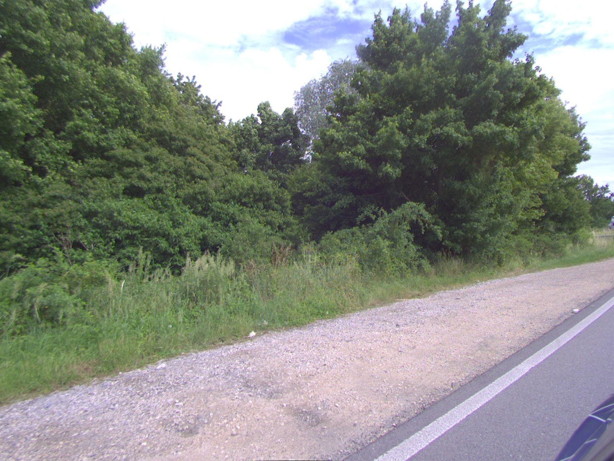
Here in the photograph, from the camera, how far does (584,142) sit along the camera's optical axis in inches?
917

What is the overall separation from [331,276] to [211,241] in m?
3.29

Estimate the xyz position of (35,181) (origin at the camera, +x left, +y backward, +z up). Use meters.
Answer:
(7.00, -9.58, 1.20)

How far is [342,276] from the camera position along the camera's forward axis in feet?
30.8

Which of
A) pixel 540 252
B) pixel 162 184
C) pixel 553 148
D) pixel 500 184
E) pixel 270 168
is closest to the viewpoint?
pixel 162 184

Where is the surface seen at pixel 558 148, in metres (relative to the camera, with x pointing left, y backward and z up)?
(-12.66, -19.61, 3.99)

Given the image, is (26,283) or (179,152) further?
(179,152)

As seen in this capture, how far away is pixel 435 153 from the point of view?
1390 cm

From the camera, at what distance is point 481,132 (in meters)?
12.1

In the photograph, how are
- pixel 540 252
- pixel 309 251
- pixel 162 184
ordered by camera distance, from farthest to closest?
pixel 540 252 > pixel 309 251 > pixel 162 184

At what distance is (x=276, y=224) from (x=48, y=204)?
5.85 meters

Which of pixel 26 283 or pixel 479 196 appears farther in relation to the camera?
pixel 479 196

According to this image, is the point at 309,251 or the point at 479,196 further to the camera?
the point at 479,196

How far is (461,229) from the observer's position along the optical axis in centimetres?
1324

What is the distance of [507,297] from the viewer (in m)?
8.50

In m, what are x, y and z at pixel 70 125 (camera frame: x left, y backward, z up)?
(6.52, -10.27, 2.78)

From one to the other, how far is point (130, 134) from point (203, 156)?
2.28 m

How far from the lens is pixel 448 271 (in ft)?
42.7

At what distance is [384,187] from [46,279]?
13315mm

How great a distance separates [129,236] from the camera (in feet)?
29.1

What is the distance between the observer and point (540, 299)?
8.12 metres

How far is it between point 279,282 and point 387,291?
8.79 ft

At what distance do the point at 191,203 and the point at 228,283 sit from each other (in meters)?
3.98
